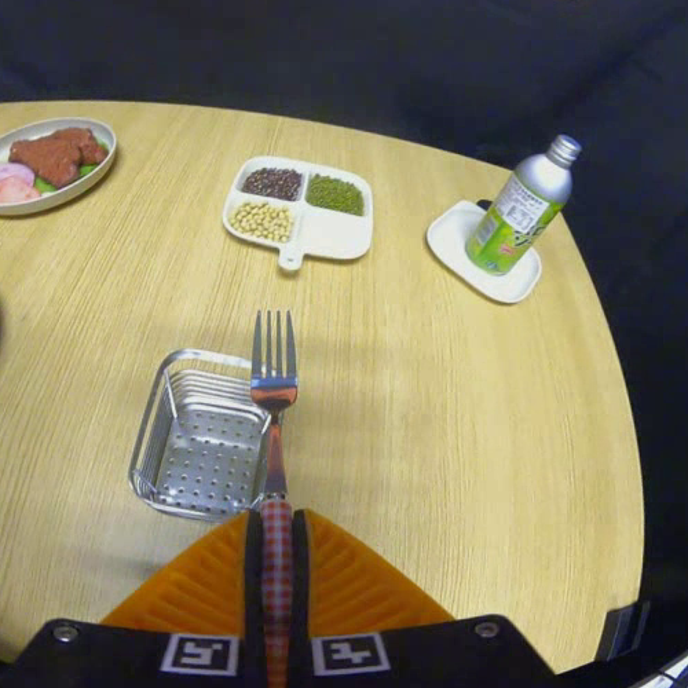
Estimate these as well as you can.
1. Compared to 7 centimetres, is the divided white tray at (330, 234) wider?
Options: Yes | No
Yes
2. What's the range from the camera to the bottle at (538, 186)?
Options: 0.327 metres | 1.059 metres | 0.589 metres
0.327 metres
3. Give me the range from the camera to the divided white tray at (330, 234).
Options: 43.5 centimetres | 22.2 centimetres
43.5 centimetres
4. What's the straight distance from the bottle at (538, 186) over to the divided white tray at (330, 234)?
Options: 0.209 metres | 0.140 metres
0.209 metres
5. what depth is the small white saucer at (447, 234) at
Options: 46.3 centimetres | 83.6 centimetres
46.3 centimetres
